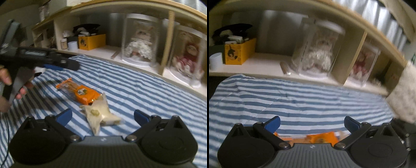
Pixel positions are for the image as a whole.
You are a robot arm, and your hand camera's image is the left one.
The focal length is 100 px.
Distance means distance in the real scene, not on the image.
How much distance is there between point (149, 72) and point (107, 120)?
0.274m

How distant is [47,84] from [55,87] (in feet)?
0.133

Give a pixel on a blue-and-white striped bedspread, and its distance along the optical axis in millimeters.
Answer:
(129,84), 308 millimeters

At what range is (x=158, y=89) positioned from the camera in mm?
285

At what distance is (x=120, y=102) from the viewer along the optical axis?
0.838 feet

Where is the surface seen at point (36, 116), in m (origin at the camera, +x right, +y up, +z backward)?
(-0.191, -0.082, -0.218)

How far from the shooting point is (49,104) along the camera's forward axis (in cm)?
25.0

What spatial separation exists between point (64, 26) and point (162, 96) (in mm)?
788

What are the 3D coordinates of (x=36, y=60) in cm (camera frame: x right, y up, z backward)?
(-11.3, 4.6, -12.9)

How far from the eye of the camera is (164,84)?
301 millimetres

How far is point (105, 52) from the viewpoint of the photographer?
1.766 feet

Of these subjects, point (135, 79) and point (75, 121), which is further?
point (135, 79)

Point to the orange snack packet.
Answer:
(79, 92)

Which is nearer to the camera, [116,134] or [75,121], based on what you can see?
[116,134]

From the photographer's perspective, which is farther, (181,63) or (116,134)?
(181,63)

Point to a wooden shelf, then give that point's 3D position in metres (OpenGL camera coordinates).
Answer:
(141, 69), at (0.159, 0.078, -0.371)

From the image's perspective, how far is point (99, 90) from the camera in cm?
29.1

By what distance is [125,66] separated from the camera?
16.11 inches

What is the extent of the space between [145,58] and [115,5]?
0.878ft

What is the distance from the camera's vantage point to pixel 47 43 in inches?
35.35

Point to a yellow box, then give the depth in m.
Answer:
(91, 42), 0.571 m

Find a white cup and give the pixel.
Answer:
(72, 45)
